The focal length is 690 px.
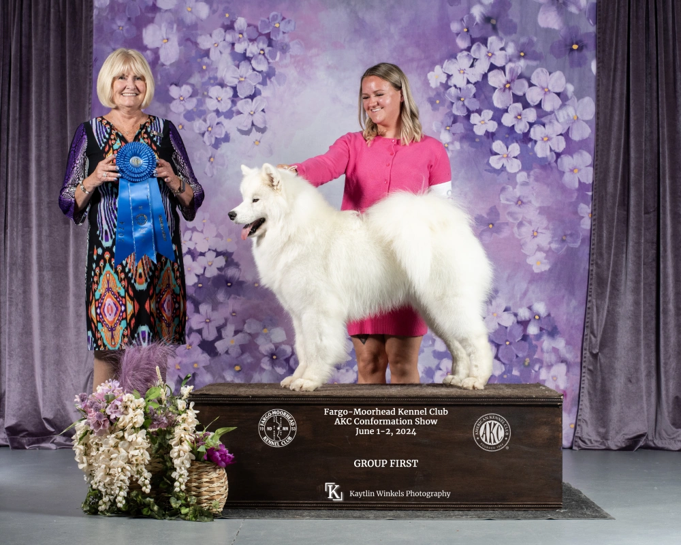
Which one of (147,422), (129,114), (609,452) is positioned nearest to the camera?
(147,422)

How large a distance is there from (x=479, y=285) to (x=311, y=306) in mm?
783

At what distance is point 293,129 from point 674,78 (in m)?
2.64

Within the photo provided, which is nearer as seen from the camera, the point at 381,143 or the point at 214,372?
the point at 381,143

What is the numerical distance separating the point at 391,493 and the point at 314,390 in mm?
552

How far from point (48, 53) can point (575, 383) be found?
4.32 m

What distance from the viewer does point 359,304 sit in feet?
10.4

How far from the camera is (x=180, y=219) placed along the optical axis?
4.86 metres

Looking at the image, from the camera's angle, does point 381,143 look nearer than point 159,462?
No

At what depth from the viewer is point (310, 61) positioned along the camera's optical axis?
15.7 ft

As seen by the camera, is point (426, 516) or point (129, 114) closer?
point (426, 516)

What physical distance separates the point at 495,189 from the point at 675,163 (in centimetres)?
123

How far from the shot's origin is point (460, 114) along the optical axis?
15.7ft

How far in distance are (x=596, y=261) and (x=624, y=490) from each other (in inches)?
67.4

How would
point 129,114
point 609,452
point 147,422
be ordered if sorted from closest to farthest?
1. point 147,422
2. point 129,114
3. point 609,452

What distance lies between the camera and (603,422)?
472cm

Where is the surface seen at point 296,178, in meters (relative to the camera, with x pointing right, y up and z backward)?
(-0.20, 0.44, -3.18)

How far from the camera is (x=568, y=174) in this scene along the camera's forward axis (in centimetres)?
478

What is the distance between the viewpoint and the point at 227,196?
4785 millimetres

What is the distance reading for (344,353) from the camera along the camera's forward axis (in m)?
3.12

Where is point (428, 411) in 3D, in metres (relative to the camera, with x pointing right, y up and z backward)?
(0.38, -0.60, -2.95)

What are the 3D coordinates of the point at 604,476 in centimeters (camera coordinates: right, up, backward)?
(148, -115, -387)

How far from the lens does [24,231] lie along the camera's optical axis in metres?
4.76
